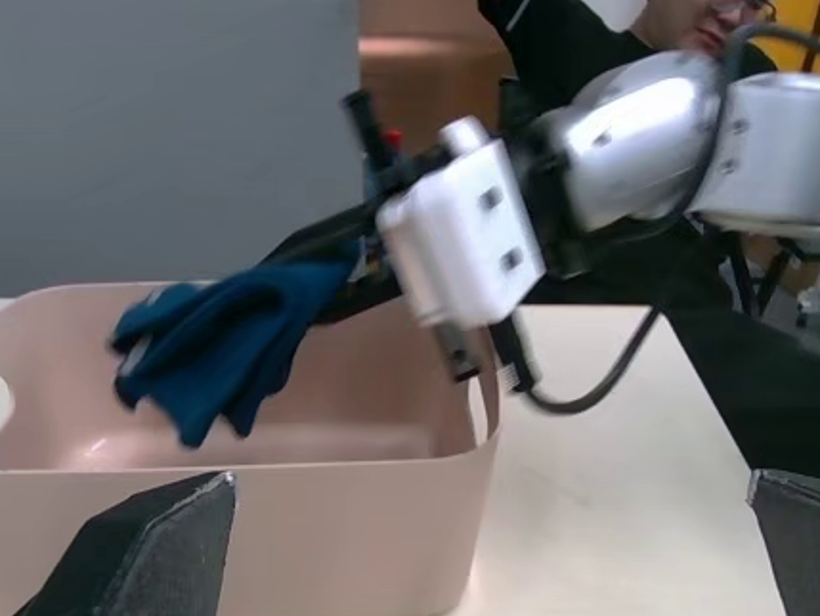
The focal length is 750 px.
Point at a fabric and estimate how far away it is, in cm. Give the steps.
Position in the image: (209, 351)
Opposite edges: (225, 279), (255, 414)
Span in the image = sqrt((255 - 225)^2 + (414 - 279)^2) = 138 px
Actual span ≈ 5.4 cm
Distance from the camera = focal length * actual span / span in the image = 750 * 5.4 / 138 = 29.3 cm
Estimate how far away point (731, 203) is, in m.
0.28
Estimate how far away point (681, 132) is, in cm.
26.2
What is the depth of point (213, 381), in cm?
28.8
